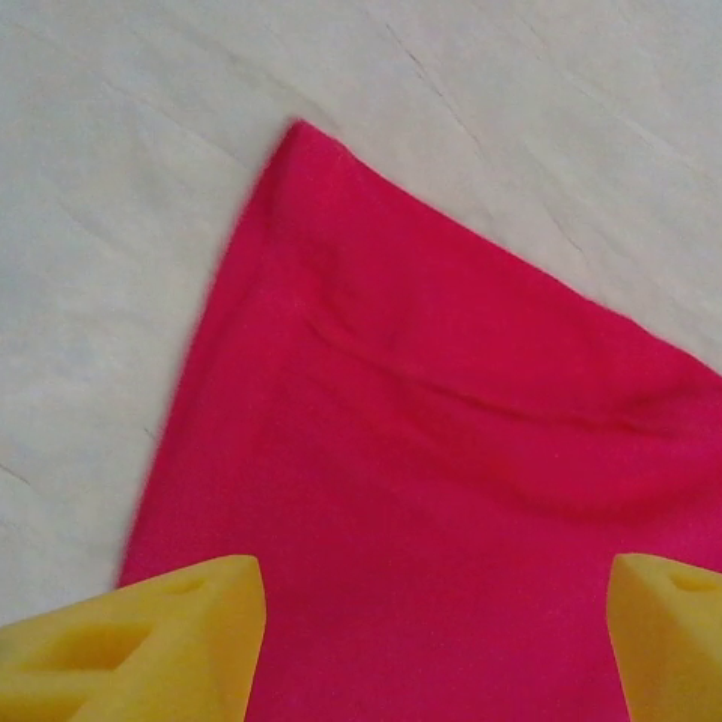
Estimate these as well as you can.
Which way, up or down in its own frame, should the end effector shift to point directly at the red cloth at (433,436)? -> down
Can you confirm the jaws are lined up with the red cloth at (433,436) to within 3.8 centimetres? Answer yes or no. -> no
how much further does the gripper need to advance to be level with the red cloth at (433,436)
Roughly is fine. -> 13 centimetres
